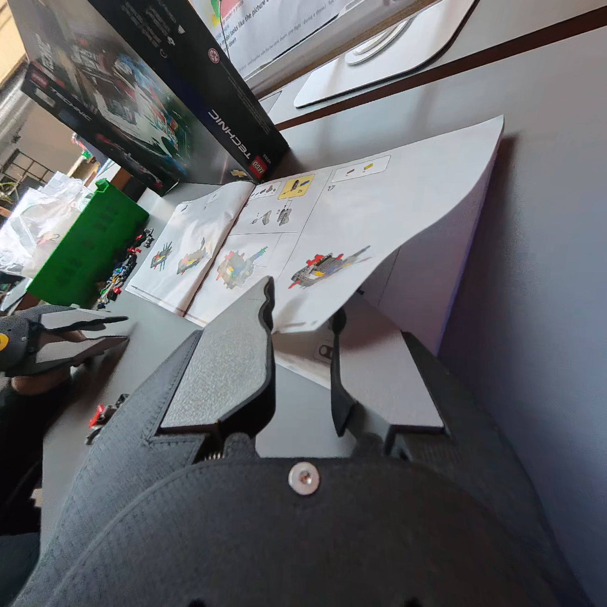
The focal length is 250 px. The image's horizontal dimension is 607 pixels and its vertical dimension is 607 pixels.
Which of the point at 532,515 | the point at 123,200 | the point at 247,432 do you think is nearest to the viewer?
the point at 532,515

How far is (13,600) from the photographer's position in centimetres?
26.3

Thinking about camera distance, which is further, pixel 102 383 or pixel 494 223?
pixel 102 383

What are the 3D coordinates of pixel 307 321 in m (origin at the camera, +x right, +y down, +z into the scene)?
(0.001, 0.007, 0.097)

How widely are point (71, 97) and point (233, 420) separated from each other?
676 millimetres

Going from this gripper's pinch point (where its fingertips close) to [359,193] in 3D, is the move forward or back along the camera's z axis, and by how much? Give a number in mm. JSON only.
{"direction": "forward", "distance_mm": 60}

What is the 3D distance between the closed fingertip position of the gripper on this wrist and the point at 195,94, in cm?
24.3

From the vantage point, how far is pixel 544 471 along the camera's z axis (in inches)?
3.74

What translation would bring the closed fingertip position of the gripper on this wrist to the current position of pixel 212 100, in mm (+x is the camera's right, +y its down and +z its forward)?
(-93, -196, 111)

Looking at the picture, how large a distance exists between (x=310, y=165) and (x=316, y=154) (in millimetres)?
15

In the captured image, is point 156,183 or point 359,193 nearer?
point 359,193

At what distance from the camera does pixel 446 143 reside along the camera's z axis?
0.173 m

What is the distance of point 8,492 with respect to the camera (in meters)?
0.407

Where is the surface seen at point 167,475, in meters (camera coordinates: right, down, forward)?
(-0.029, 0.036, 0.053)

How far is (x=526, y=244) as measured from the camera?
0.130 meters

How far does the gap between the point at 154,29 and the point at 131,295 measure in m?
0.365

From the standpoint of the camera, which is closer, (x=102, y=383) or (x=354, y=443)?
(x=354, y=443)

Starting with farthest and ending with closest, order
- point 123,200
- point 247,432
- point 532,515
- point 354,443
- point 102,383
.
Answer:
point 123,200, point 102,383, point 354,443, point 247,432, point 532,515

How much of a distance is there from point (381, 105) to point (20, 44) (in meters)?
7.441

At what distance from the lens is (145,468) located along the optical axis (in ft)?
0.179

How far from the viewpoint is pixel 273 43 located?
0.260 metres

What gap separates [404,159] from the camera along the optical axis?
7.71 inches

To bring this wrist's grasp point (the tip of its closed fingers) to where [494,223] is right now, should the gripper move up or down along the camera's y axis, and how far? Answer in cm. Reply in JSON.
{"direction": "up", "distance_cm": 3.1}

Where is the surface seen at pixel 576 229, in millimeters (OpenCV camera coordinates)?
(130, -35, 121)

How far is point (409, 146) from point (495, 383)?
17.8 centimetres

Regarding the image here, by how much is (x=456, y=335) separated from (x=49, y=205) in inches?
34.23

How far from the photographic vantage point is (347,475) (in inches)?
1.98
